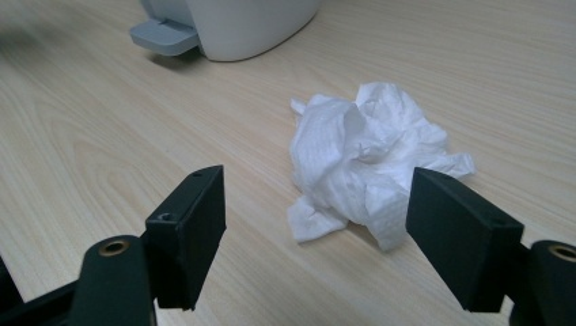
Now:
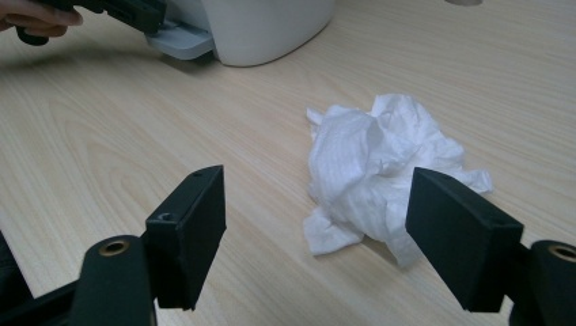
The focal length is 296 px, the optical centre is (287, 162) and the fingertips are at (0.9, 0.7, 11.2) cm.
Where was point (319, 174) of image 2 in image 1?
[300, 160]
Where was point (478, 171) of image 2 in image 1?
[461, 155]
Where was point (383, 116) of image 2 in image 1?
[368, 104]
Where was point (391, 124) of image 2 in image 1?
[376, 112]
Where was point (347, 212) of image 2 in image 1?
[328, 197]
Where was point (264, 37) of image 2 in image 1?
[249, 32]
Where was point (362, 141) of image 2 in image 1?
[338, 125]
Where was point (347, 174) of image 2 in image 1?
[326, 158]
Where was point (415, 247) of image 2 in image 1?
[396, 230]
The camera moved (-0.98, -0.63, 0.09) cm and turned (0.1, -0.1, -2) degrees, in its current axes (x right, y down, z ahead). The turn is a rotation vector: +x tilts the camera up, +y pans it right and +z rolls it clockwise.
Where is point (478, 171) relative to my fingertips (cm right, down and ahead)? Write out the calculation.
In image 1: (461, 155)
Lens distortion: small, but the shift is too small to rely on once the turn is undone
Depth by eye ≈ 17.7 cm
Right of the camera = (x − centre x) × depth / focal length = (478 − 287) × 17.7 / 296 = 11.4 cm
Down from the camera = (y − centre y) × depth / focal length = (171 − 162) × 17.7 / 296 = 0.5 cm
From the fingertips = (right, down, depth) − fingertips = (11.4, 0.5, 17.7) − (0.9, 0.7, 11.2) = (10.5, -0.2, 6.5) cm
Would closing now pinch that exact spot? no
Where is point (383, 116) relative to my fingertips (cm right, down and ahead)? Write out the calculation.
In image 1: (368, 104)
Lens distortion: small
Without the rotation = (368, 104) rotated by (-0.1, 0.1, 2) degrees = (370, 107)
Parallax in x = 370 − 383 = -13 px
Pixels from centre = 370 − 287 = 83 px
Depth = (focal length × move right − pixels from centre × move ahead) / parallax = (296 × (-0.98) − 83 × 0.09) / (-13) = (-290.08 − 7.47) / (-13) = -297.55 / (-13) = 22.9 cm
Right of the camera = (x − centre x) × depth / focal length = (383 − 287) × 22.9 / 296 = 7.4 cm
Down from the camera = (y − centre y) × depth / focal length = (116 − 162) × 22.9 / 296 = -3.6 cm
From the fingertips = (right, down, depth) − fingertips = (7.4, -3.6, 22.9) − (0.9, 0.7, 11.2) = (6.5, -4.3, 11.7) cm
Would closing now pinch that exact spot? no
